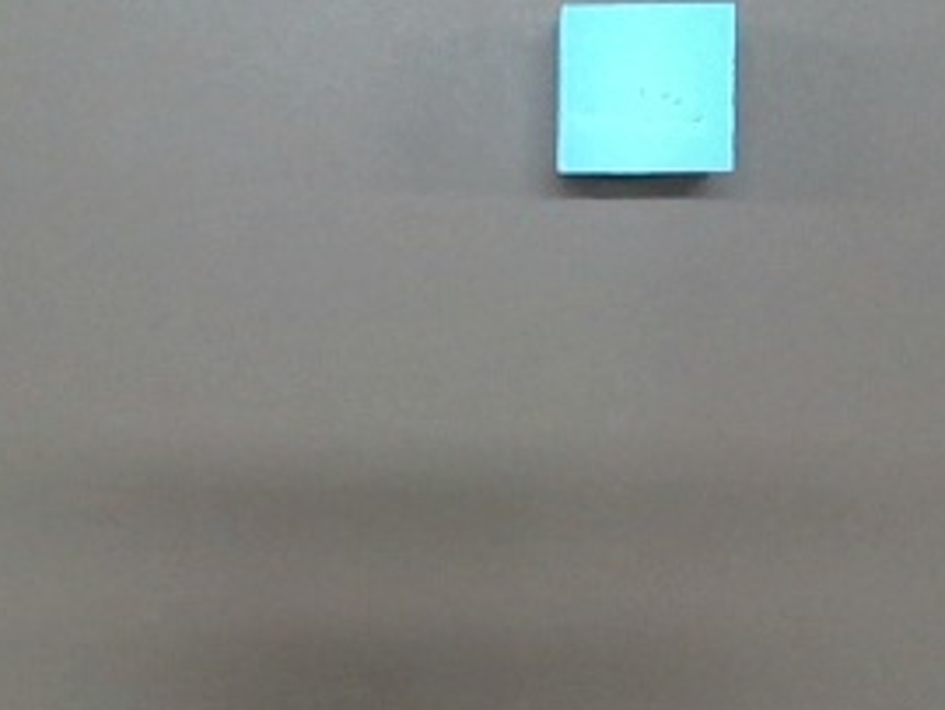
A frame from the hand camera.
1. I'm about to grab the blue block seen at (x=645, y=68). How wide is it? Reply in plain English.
Roughly 2.4 in.
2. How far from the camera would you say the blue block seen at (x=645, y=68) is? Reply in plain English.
Somewhere near 19.3 in.
